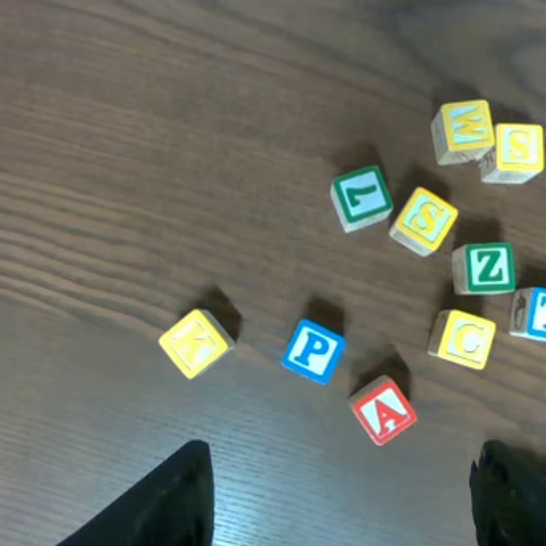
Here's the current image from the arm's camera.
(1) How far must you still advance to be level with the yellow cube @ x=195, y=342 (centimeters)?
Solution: 18.8
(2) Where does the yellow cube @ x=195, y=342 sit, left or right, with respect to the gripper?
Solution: left
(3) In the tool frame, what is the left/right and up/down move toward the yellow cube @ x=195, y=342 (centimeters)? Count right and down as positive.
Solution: (-8.4, 9.0)
